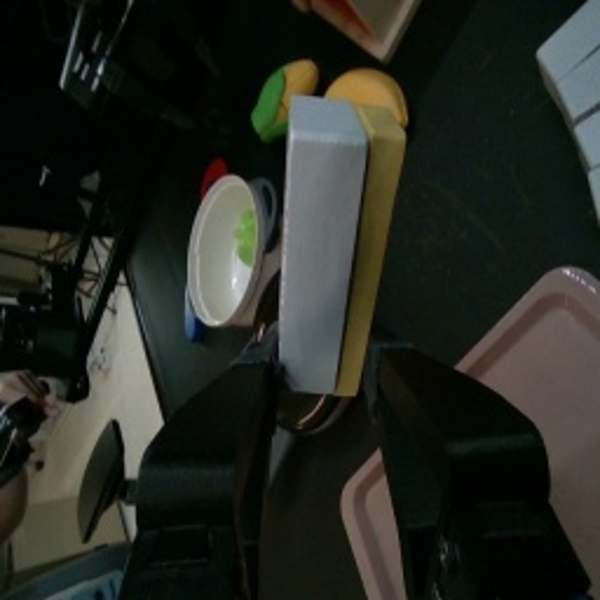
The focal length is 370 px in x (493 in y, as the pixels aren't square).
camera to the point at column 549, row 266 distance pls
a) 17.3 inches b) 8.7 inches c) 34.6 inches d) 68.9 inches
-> b
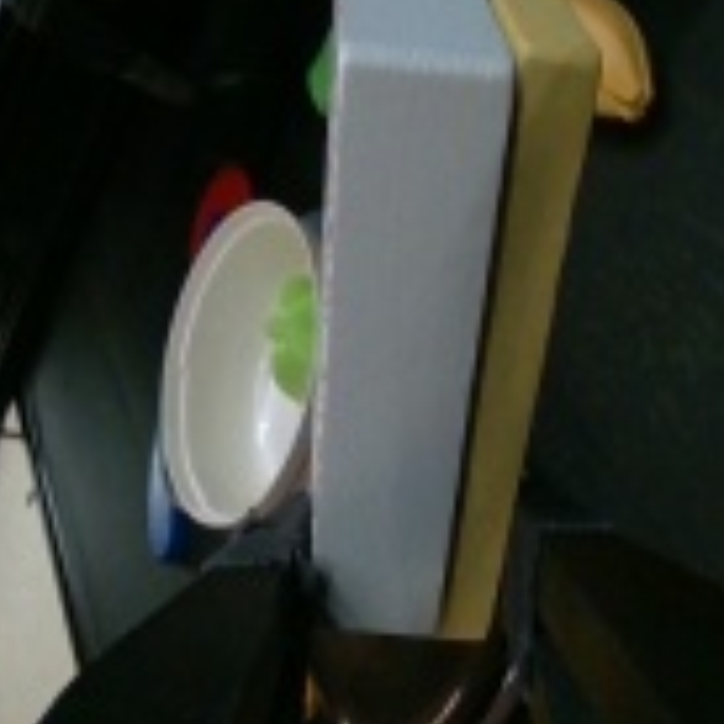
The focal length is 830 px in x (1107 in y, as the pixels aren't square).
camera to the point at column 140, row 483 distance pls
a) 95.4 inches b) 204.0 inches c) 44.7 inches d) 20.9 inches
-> d
